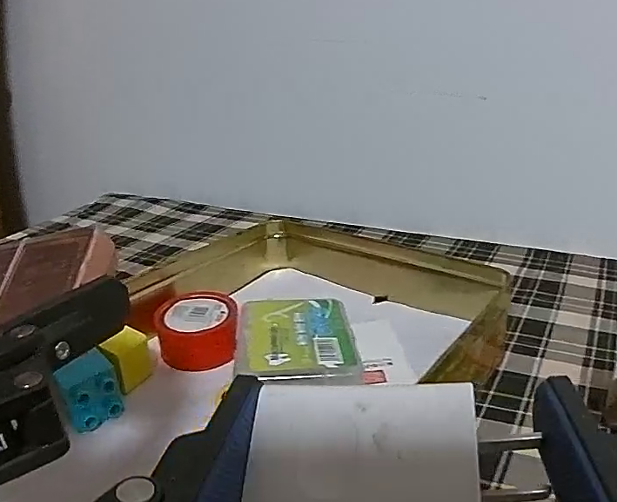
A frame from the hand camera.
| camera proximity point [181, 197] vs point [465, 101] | Point [465, 101] |
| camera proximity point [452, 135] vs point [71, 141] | Point [452, 135] |
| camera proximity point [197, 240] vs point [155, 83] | Point [197, 240] |
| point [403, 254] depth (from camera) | 34 cm |
